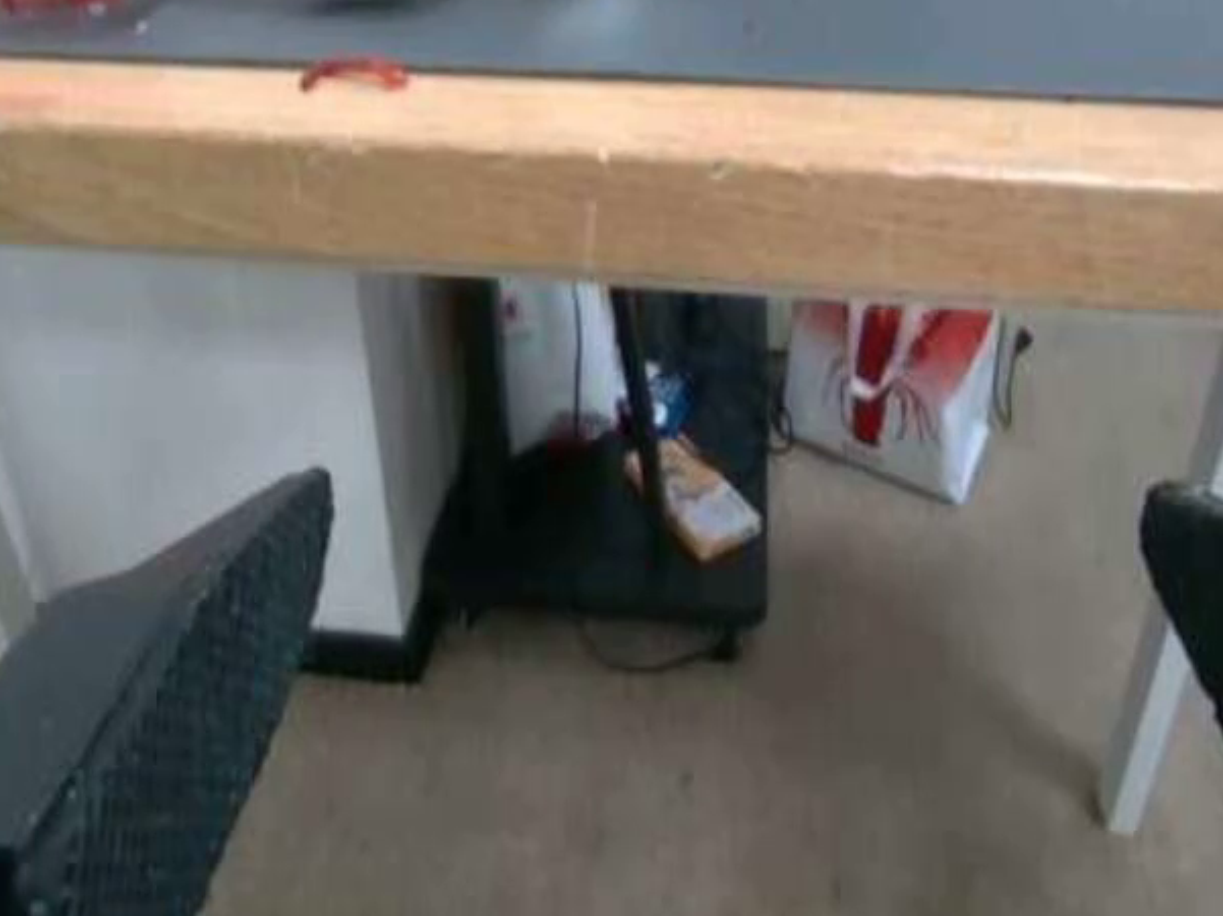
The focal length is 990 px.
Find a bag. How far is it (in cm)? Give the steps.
Location: (886, 377)
Endpoints: (787, 384), (989, 409)
Size in pixels = √((989 − 787)² + (409 − 384)²) = 204 px
Actual size ≈ 29.2 cm
Distance = focal length × actual size / size in pixels = 990 × 29.2 / 204 = 141.7 cm
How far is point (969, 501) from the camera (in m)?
1.426
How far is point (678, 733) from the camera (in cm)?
111.5
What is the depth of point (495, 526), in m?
1.204
